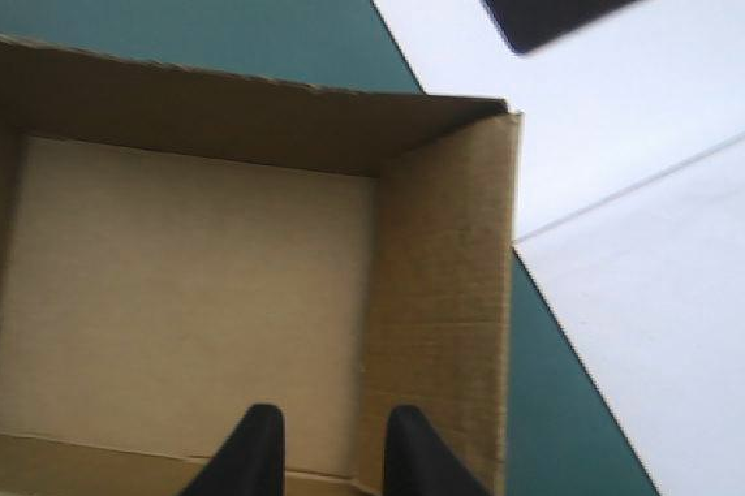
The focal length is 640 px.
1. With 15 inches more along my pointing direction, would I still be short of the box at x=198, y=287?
No.
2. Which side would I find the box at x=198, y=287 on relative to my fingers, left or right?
left
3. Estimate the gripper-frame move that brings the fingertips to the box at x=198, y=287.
Left by 2.8 inches, down by 2.0 inches and forward by 8.6 inches.
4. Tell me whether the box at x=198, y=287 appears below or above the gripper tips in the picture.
Above.
